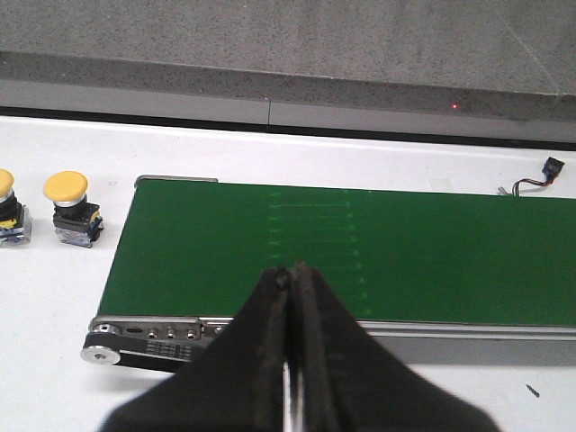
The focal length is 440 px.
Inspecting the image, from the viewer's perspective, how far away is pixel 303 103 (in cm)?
58.3

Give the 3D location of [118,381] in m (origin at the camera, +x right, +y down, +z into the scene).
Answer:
(-0.140, 0.152, 0.365)

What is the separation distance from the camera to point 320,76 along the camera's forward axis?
55.0 cm

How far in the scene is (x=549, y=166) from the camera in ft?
1.994

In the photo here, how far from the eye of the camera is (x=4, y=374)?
35.8cm

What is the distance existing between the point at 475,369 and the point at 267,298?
37.9 cm

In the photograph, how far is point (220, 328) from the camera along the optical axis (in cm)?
33.8

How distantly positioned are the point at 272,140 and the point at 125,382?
0.349 metres

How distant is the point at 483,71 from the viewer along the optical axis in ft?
1.964

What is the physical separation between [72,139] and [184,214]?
0.257m

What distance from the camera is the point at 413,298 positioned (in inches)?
14.43

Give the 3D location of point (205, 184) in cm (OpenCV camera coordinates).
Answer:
(-8.2, -1.2, 43.5)

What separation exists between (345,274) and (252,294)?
0.290 meters

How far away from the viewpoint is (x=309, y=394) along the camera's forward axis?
0.072m

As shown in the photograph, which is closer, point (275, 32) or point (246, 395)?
point (246, 395)

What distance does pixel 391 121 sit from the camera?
2.013 ft

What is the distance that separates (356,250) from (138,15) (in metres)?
0.456

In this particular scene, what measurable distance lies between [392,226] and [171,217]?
0.678 feet

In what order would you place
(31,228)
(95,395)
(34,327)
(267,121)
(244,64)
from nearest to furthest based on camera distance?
(95,395) < (34,327) < (31,228) < (244,64) < (267,121)

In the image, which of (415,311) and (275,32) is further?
(275,32)

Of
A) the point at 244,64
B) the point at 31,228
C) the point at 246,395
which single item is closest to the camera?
the point at 246,395

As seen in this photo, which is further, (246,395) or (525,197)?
(525,197)

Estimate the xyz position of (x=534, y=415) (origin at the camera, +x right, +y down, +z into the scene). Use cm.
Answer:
(20.9, 18.7, 37.8)
